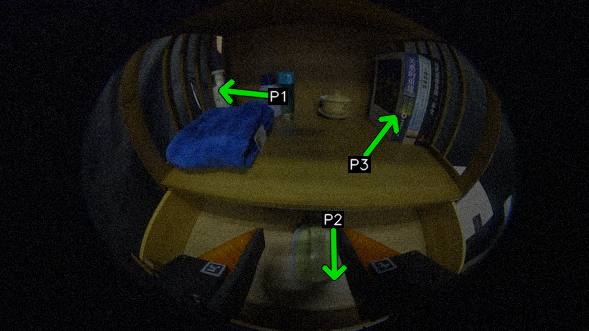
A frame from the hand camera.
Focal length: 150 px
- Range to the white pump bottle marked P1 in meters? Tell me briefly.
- Roughly 0.283 metres from the viewpoint.
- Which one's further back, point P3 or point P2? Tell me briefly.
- I'd go with point P3.
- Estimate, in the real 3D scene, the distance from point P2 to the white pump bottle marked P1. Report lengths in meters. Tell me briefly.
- Looks like 0.506 metres.
